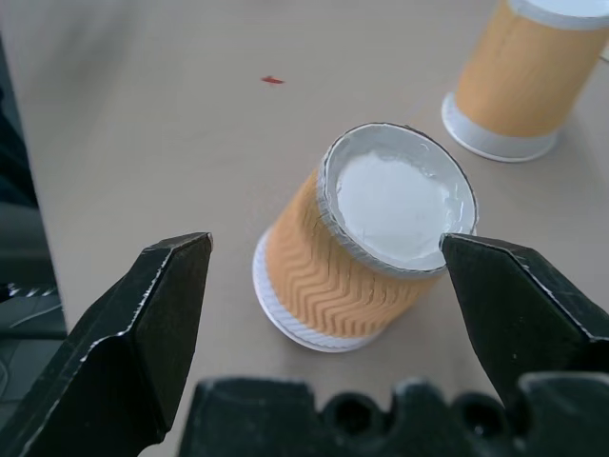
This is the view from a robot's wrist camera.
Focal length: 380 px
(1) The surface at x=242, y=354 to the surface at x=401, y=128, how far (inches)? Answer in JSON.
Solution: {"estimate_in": 4.8}
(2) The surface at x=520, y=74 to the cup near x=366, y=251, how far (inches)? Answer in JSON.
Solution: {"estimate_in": 5.7}
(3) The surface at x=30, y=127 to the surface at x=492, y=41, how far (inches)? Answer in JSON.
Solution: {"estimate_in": 11.7}
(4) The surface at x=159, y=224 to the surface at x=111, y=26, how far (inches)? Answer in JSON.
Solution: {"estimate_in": 8.3}
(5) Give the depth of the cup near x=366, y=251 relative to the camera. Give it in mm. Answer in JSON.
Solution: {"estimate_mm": 124}
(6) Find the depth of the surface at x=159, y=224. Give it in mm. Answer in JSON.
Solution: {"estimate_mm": 215}
